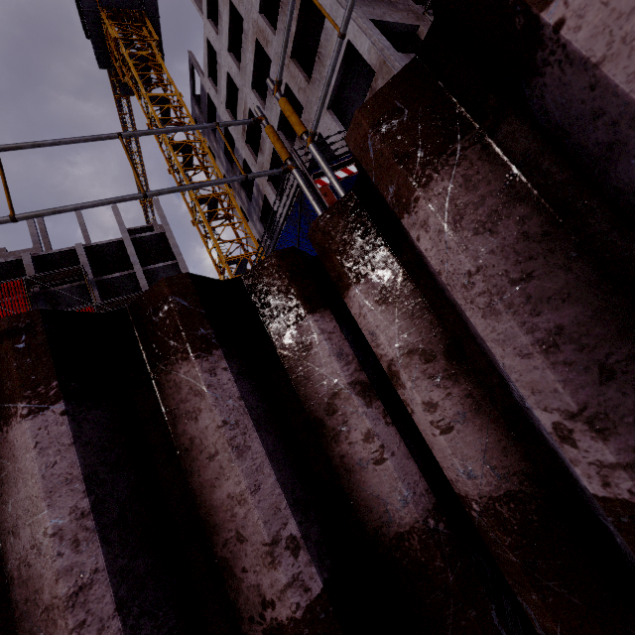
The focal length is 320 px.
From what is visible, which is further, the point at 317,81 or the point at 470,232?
the point at 317,81

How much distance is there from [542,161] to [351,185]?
4.07m

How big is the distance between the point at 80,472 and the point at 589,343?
138 centimetres

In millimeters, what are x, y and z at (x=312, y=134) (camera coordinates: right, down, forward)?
(-34, -1135, 1968)

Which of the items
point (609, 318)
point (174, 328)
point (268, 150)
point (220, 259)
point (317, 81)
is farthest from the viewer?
point (268, 150)

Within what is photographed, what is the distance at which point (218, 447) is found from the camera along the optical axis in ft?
3.57

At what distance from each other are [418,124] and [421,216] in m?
0.26

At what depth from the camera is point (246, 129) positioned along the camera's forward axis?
76.6 ft

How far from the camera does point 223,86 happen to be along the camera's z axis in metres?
24.4

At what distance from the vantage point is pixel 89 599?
2.71 feet

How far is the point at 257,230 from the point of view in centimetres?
2789

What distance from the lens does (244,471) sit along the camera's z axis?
1.05 metres

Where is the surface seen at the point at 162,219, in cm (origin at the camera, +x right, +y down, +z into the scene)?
(-1649, -1038, 3372)

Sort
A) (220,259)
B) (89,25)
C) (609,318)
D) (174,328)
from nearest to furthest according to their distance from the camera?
(609,318) → (174,328) → (220,259) → (89,25)

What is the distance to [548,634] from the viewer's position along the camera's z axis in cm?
100

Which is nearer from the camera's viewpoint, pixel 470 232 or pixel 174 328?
pixel 470 232

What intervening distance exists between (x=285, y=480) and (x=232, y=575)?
318 mm

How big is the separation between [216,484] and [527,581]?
105 centimetres

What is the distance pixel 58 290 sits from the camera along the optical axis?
2572cm

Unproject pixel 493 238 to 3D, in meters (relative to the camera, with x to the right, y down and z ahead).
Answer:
(0.45, -0.20, 0.81)

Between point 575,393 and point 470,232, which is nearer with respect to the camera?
point 575,393

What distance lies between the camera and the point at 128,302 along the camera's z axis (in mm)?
28109

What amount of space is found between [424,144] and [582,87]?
15.0 inches
